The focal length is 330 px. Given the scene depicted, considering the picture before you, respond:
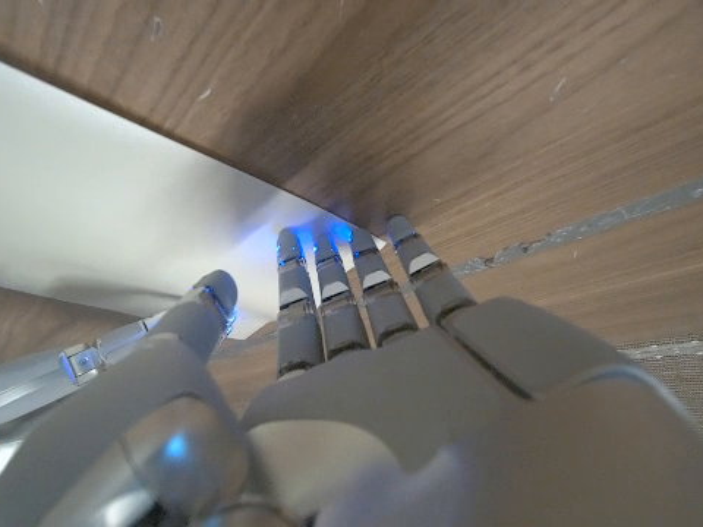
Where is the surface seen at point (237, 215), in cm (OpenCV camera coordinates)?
(-6.5, -2.5, 18.4)

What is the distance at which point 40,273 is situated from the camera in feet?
0.78

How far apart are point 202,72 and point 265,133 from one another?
1.24 inches

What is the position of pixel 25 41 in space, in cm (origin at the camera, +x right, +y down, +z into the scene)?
(-11.4, -7.1, 10.8)

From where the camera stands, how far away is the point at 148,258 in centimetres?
22.0

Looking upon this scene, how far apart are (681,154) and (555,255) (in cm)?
8.0

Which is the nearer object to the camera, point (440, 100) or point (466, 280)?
point (440, 100)

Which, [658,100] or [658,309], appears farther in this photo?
[658,309]

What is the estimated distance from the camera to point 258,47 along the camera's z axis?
11.3 cm

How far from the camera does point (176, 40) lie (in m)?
0.11

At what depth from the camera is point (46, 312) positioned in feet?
0.99

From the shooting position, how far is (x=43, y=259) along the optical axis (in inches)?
8.67

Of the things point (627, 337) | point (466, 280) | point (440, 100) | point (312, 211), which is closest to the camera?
point (440, 100)

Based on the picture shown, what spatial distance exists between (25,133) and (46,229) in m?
0.08

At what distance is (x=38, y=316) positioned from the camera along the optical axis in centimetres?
31.2

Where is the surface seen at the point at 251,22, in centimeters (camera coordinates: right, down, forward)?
(-3.3, -7.3, 10.7)

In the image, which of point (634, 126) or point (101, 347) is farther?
point (101, 347)

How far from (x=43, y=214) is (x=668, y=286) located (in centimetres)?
42.7

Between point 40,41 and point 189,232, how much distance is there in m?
0.10

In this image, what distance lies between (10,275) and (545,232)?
38.7 cm

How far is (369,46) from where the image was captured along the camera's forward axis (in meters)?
0.12

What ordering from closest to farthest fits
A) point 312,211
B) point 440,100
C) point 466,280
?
point 440,100 < point 312,211 < point 466,280

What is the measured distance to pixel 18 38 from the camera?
0.11m
